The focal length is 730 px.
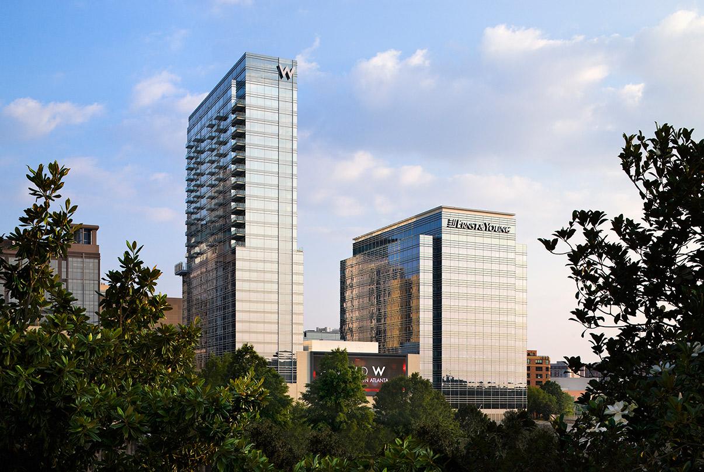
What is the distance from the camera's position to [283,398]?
217 feet

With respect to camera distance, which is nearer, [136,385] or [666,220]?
[666,220]

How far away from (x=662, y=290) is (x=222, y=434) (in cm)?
621

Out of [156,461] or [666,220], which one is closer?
[666,220]

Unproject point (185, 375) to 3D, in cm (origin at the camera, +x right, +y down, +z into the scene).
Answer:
(-292, 246, 1281)

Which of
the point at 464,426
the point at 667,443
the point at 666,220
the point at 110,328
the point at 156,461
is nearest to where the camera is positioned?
the point at 667,443

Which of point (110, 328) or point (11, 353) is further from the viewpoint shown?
point (110, 328)

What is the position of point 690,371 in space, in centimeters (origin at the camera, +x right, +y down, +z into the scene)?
(325, 130, 700)

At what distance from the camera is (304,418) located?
236 feet

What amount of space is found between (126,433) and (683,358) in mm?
7469

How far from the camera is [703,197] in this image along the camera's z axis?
27.7 ft

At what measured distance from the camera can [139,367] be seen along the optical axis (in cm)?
1397

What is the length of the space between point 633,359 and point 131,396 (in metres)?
6.98

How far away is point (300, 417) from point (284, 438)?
25.2 m

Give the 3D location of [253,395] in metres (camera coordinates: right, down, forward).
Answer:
(-1.50, 2.44, 11.12)

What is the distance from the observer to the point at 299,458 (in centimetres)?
3934

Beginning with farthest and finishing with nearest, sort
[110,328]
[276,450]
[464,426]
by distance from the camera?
[464,426]
[276,450]
[110,328]

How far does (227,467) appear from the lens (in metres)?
10.2

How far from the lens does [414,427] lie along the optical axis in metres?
76.1

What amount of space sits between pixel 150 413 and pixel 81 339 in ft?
7.08

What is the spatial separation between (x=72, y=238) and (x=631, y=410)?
34.2 feet

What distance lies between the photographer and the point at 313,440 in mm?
44250

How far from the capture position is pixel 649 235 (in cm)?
906
